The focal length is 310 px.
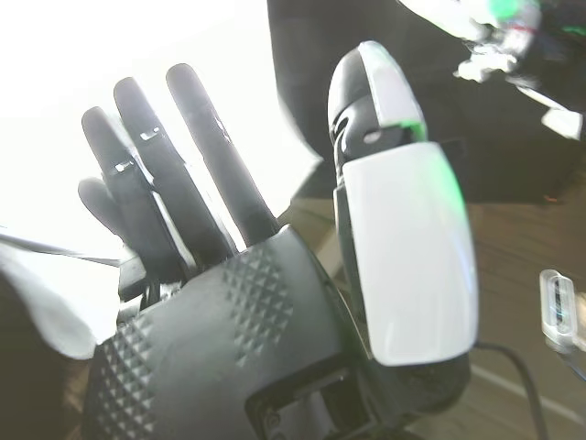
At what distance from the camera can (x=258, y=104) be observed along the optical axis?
2.251 ft

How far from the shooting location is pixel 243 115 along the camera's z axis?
667 mm

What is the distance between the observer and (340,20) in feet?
2.464

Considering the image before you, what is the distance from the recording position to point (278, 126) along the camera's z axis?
2.480 ft

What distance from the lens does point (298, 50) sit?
0.733m

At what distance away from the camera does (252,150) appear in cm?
71.5

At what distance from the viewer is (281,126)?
2.502ft

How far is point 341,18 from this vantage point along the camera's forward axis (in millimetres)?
748
